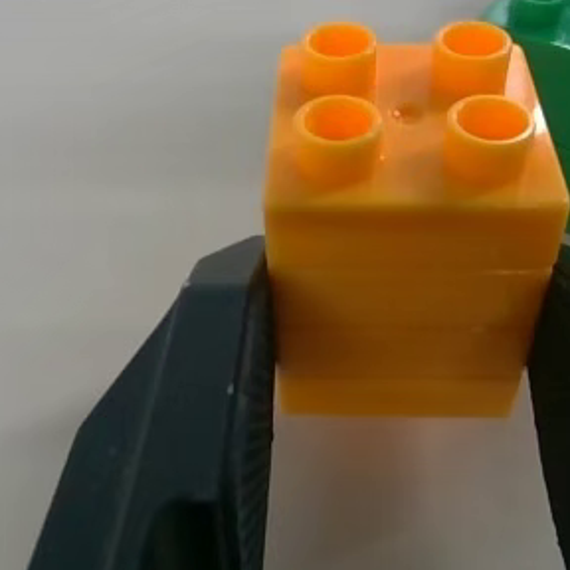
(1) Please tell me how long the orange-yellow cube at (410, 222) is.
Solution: 1.9in
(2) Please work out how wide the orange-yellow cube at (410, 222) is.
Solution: 1.2in
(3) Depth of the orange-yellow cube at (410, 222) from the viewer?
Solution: 3.2in
